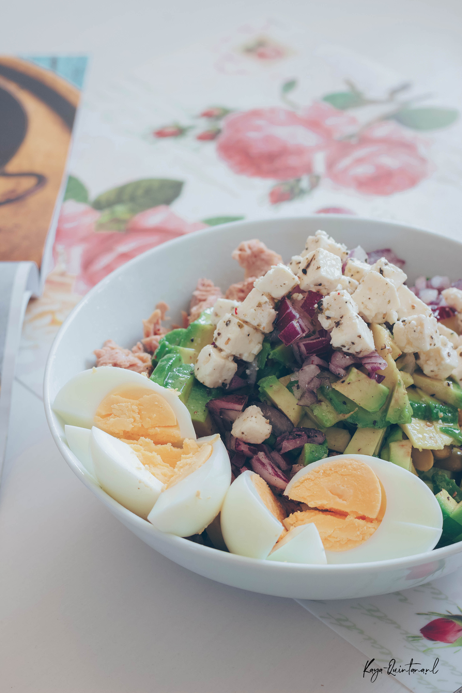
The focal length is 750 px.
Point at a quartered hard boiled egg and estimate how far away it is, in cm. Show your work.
Location: (365, 508)
Endpoints: (285, 489), (440, 528)
Span in pixels = √((440 - 285)² + (528 - 489)²) = 160 px
Physical span ≈ 4.7 cm
Depth = focal length × physical span / span in pixels = 750 × 4.7 / 160 = 22.0 cm
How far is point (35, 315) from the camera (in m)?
0.344
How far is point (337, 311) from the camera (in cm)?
23.8
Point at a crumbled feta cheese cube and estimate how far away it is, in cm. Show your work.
Location: (345, 323)
Endpoints: (326, 296), (365, 355)
Span in pixels = √((365 - 326)² + (355 - 296)²) = 71 px
Physical span ≈ 2.2 cm
Depth = focal length × physical span / span in pixels = 750 × 2.2 / 71 = 23.2 cm
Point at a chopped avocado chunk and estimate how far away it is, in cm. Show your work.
Location: (391, 378)
Endpoints: (379, 325), (402, 422)
Span in pixels = √((402 - 379)² + (422 - 325)²) = 100 px
Physical span ≈ 3.3 cm
Depth = focal length × physical span / span in pixels = 750 × 3.3 / 100 = 24.8 cm
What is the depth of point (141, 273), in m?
0.300
